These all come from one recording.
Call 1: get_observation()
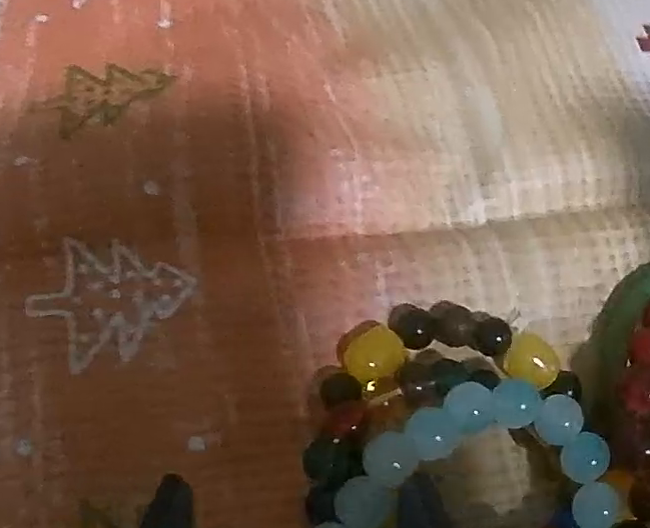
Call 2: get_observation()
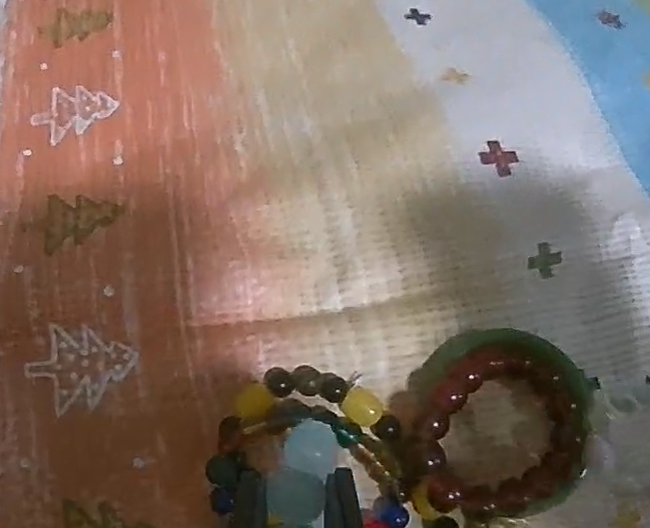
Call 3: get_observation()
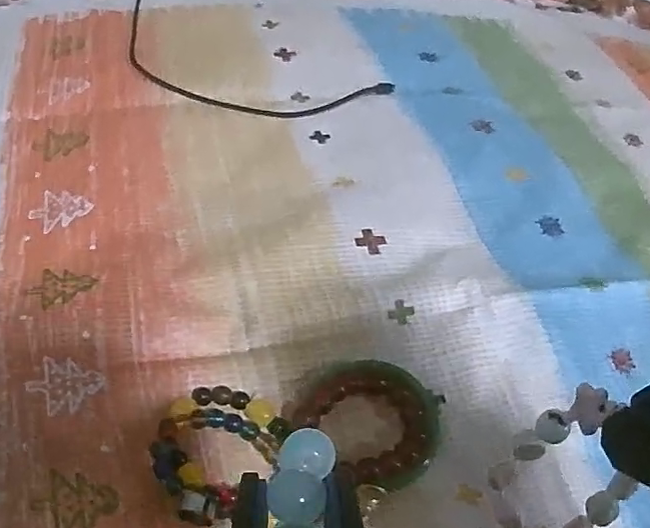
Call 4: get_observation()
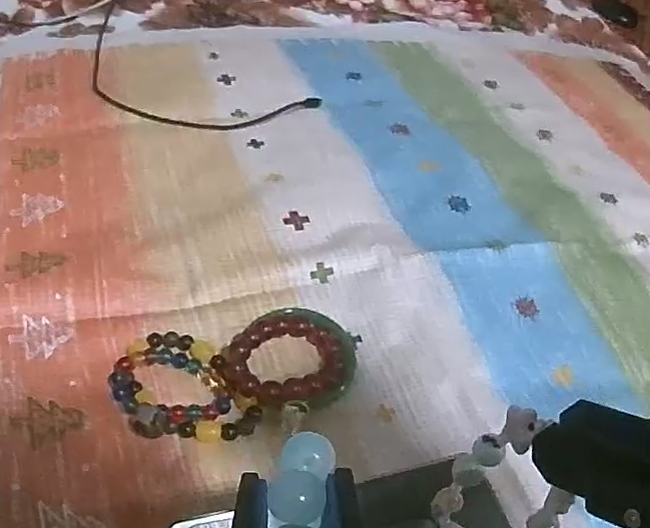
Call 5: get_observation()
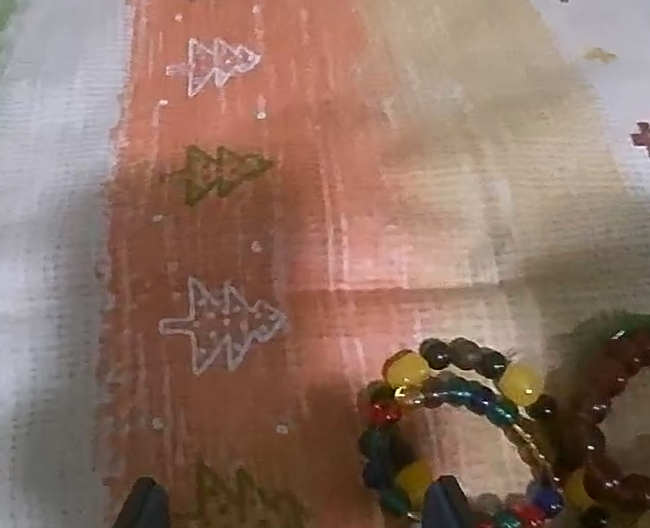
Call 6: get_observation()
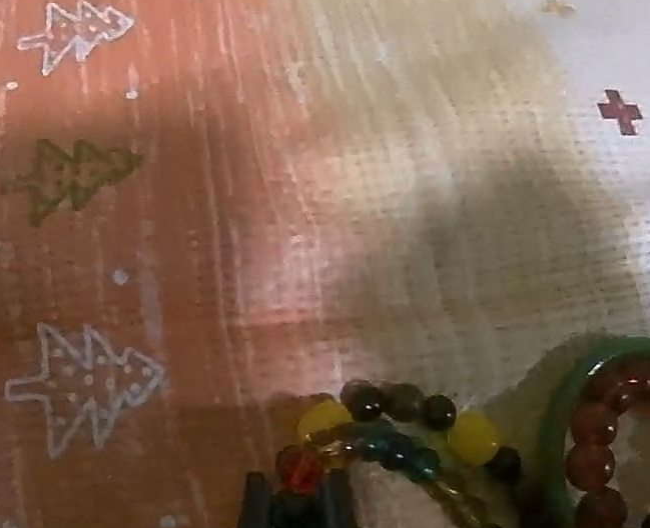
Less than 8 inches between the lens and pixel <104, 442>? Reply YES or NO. YES
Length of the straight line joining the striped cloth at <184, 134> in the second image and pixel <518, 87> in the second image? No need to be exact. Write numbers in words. seven inches
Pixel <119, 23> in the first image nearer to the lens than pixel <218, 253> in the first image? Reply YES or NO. NO
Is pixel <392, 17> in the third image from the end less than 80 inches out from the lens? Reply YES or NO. YES
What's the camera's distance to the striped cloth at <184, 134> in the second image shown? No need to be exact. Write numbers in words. ten inches
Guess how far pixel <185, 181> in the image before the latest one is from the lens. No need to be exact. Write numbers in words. nine inches
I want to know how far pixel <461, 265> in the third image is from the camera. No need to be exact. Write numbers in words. fifteen inches
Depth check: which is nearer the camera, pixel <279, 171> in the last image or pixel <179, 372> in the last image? pixel <179, 372> in the last image
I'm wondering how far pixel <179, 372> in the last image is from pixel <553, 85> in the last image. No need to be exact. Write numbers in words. six inches
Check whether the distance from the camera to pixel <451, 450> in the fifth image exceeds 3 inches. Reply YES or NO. YES
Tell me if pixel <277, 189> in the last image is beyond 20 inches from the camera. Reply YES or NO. NO
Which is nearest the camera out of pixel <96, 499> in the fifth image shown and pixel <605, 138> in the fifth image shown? pixel <96, 499> in the fifth image shown
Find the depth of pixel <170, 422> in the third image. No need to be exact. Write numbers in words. eleven inches
